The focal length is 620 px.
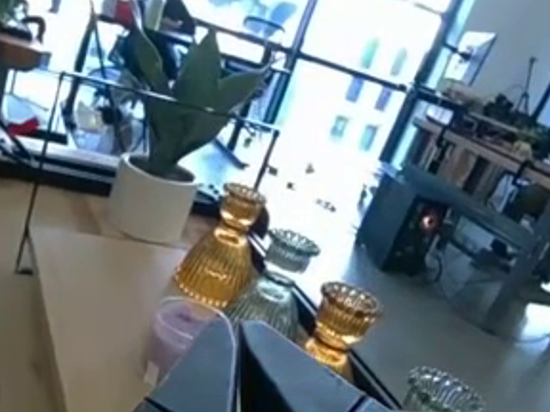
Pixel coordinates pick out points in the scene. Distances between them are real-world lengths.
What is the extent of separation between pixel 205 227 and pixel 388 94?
4.046 metres

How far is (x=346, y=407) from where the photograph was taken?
2.89 inches

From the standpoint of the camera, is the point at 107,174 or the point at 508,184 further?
the point at 508,184

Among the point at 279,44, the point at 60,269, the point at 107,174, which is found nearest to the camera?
the point at 60,269

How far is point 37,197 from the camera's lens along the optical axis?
2.272ft

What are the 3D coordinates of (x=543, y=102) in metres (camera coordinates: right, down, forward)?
(1.760, -0.680, 4.462)

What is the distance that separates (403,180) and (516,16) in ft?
5.813

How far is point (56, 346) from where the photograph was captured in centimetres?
37.5

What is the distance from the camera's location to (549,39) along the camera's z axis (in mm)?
4659

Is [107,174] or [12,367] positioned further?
[107,174]

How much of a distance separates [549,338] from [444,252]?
0.703m

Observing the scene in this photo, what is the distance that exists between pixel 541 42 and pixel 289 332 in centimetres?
473.9

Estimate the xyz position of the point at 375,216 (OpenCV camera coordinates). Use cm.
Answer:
(57.8, 7.0, 381.1)

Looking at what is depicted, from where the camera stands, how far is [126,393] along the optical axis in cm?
36.0

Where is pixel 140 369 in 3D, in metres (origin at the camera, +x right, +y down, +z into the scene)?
(-0.087, 0.106, 0.389)

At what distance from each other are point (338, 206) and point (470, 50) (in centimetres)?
149.4

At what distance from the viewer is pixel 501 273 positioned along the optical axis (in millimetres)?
3575

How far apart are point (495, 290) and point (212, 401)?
3680 millimetres

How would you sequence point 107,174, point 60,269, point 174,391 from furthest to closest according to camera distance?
point 107,174, point 60,269, point 174,391

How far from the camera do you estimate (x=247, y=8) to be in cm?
433.1

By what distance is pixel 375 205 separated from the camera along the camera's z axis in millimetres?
3835

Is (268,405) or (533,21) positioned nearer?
(268,405)

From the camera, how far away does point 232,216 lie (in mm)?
517
